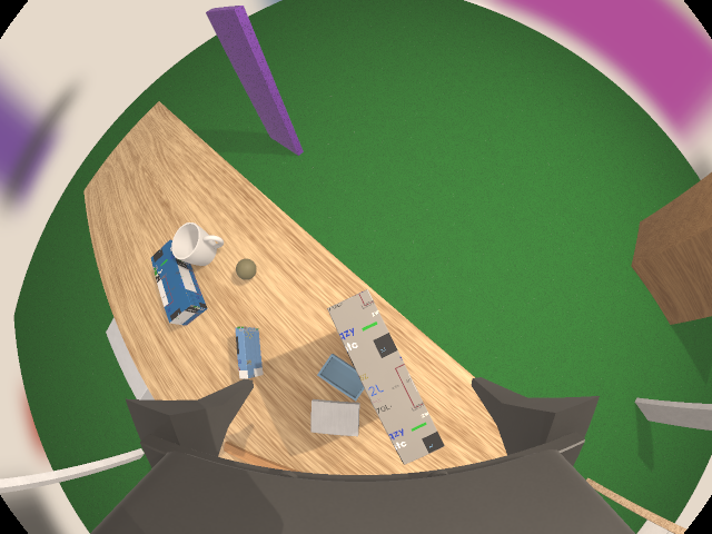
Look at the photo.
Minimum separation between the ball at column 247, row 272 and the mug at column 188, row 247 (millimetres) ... 56 millimetres
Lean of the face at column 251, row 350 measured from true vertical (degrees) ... 0°
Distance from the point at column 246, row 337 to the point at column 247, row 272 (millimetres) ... 118 millimetres
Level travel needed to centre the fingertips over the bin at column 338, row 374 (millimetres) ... 67 millimetres
